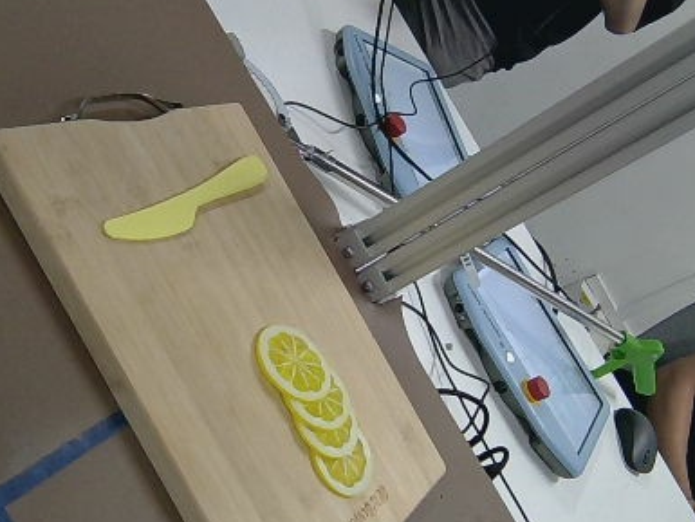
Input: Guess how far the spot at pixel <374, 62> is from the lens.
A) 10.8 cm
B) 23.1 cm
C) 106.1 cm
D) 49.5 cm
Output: C
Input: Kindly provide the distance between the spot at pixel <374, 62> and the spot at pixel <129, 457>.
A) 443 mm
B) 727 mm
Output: B
